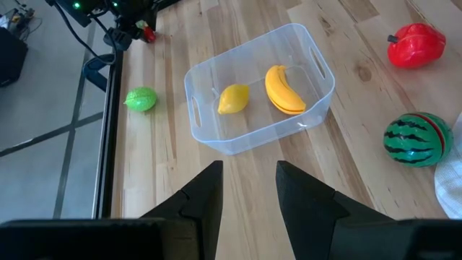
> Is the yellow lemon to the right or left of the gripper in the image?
Left
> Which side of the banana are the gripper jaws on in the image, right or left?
Left
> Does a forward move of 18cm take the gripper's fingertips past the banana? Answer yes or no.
No
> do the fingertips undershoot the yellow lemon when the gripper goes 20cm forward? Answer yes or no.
Yes
